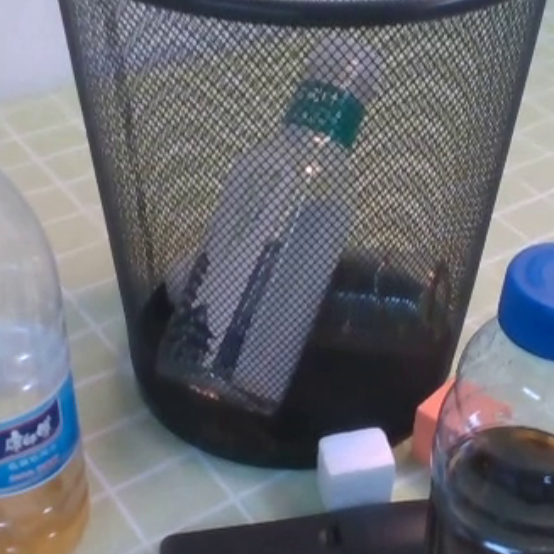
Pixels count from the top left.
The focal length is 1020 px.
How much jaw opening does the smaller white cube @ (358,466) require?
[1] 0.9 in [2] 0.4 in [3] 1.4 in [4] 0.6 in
[3]
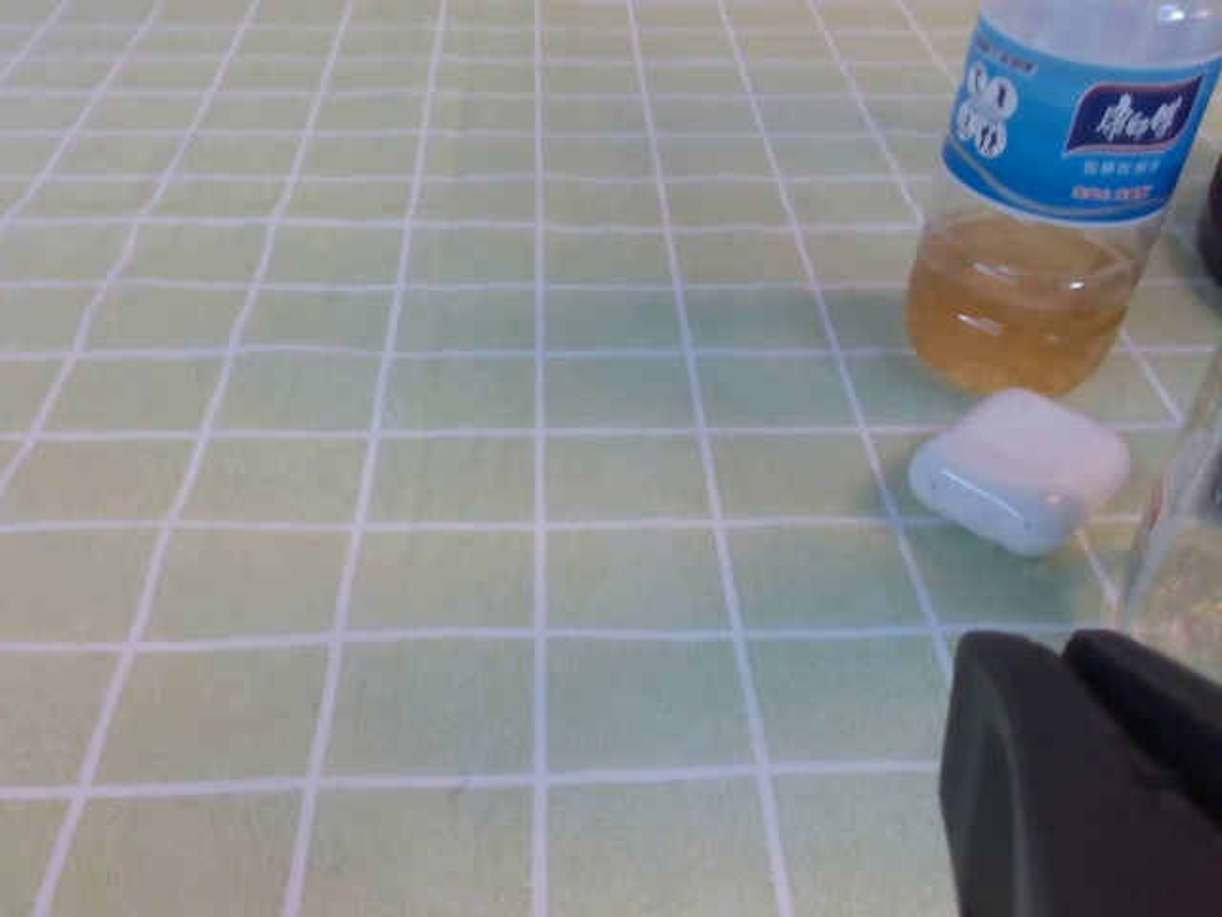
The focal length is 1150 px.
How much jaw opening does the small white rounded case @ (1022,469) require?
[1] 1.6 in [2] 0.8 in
[1]
